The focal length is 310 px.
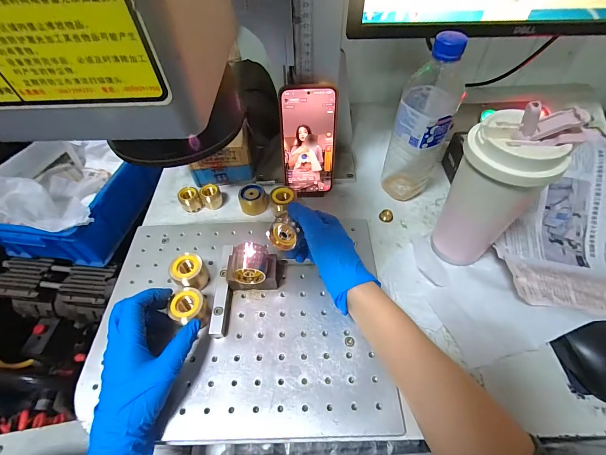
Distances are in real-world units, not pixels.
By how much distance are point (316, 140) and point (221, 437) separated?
370 millimetres

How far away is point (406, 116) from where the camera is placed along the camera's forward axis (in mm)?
386

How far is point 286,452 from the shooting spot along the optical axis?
0.34 metres

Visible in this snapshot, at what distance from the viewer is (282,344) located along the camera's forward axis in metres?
0.35

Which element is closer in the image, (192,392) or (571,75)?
(192,392)

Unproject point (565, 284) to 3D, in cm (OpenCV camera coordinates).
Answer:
(30.8, 6.7, 35.9)

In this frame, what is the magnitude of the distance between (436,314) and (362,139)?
1.164 ft

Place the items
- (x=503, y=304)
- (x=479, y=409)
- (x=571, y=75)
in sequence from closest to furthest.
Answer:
1. (x=479, y=409)
2. (x=503, y=304)
3. (x=571, y=75)

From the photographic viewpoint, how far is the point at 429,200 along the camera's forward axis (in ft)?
1.58

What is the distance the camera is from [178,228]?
0.46 metres

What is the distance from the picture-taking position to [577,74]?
0.71 m

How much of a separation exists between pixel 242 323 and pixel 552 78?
0.89 metres

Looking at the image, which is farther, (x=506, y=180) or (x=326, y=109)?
(x=326, y=109)

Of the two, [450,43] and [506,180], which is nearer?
[506,180]

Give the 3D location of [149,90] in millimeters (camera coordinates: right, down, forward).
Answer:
(-58, -52, 116)

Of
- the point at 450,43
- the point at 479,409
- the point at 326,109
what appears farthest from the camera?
the point at 326,109

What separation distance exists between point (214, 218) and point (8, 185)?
1.767ft

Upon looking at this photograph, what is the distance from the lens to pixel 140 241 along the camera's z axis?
442mm

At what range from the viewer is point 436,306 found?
37.3 centimetres

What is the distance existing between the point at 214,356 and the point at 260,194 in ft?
0.78

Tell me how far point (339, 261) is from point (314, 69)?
0.24 metres

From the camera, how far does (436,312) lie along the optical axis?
36.9 centimetres

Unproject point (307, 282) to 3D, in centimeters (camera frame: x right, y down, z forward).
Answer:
(0.5, 7.1, 39.6)
